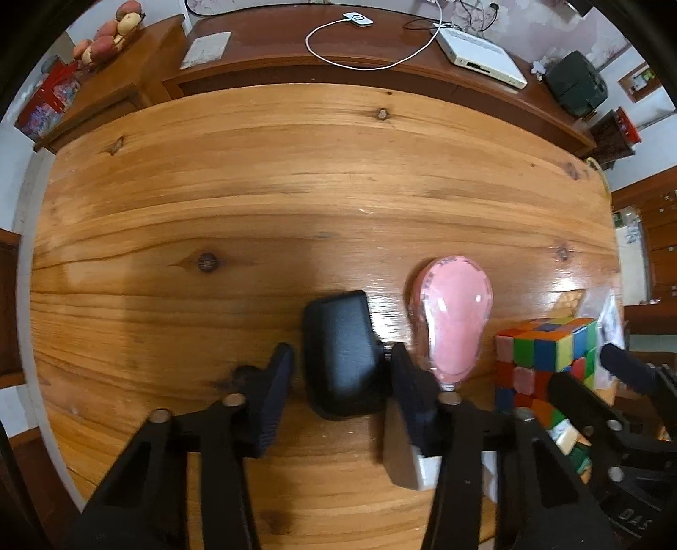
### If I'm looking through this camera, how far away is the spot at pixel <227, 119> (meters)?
0.133

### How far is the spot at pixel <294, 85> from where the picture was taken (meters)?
0.141

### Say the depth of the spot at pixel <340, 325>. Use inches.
4.4

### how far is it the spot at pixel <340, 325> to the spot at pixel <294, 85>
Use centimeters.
16.2

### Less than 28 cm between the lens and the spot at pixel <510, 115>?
no

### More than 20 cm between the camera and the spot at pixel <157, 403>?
no

